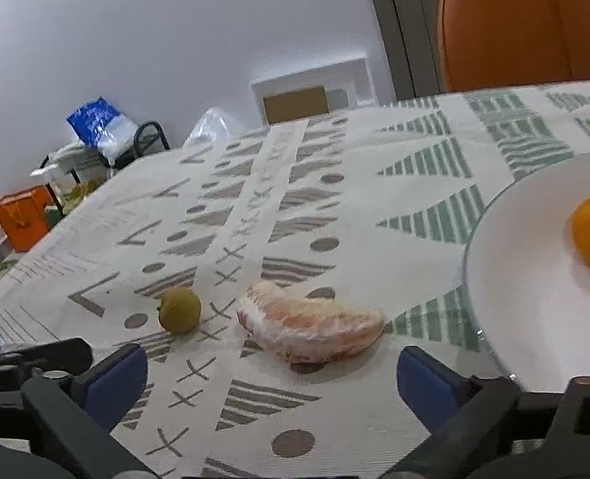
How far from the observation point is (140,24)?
5.361 ft

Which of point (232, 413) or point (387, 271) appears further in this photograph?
point (387, 271)

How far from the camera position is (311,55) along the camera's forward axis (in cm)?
159.1

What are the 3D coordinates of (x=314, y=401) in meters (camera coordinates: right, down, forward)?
(0.009, 0.072, 0.195)

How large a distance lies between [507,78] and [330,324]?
1.830 ft

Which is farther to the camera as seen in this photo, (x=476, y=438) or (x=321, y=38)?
(x=321, y=38)

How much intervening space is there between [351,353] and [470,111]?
0.973 feet

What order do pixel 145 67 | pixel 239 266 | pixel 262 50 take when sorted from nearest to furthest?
pixel 239 266 < pixel 262 50 < pixel 145 67

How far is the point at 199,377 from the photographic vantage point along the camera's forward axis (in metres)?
0.23

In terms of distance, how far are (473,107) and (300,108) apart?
130.7cm

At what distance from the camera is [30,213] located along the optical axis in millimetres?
2143

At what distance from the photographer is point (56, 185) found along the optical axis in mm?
1893

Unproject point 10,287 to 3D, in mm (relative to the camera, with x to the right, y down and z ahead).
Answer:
(-274, 46, 381)

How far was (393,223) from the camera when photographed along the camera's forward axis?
286 millimetres

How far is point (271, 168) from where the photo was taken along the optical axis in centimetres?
42.1

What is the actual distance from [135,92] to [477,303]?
191.9 centimetres

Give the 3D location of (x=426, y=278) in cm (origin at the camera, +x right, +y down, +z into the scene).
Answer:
(7.0, 2.1, 23.7)

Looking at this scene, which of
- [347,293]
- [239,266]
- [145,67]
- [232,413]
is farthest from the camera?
[145,67]

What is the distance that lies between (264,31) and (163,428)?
5.299 ft

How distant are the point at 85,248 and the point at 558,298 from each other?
1.252 feet

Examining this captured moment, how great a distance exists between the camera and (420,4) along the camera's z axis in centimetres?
139.3

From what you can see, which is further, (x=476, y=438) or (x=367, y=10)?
(x=367, y=10)

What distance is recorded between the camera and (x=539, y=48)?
0.60 metres
